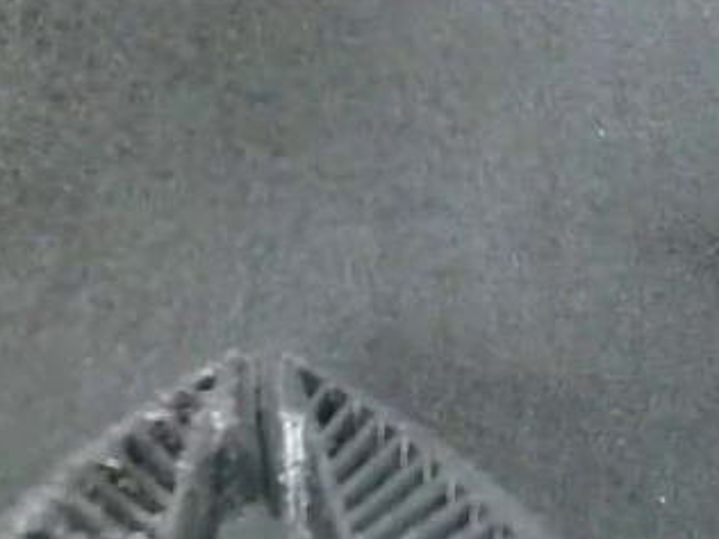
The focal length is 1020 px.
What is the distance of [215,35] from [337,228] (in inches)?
1.66

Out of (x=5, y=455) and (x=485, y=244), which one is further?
(x=485, y=244)

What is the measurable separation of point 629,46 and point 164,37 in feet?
0.30

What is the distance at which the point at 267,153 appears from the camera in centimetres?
18.3

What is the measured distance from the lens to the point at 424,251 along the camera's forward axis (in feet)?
0.60

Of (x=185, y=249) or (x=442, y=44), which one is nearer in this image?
(x=185, y=249)

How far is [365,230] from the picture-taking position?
0.600 ft

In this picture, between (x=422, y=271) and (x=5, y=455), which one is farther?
(x=422, y=271)

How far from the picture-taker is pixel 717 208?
201 mm

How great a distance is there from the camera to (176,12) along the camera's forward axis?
0.19 meters

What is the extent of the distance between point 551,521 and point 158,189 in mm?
88

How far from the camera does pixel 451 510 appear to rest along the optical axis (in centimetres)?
10.4

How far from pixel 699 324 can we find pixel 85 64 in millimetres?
122

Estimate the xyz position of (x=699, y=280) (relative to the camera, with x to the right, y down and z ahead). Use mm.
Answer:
(65, 2, 196)

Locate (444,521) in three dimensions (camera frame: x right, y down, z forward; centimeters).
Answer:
(0.9, 2.5, 10.3)

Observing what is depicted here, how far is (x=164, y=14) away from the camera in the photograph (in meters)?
0.19

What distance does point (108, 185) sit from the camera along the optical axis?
175 millimetres

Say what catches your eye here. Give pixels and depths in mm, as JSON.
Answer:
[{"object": "black table", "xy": [651, 64], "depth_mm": 207}]
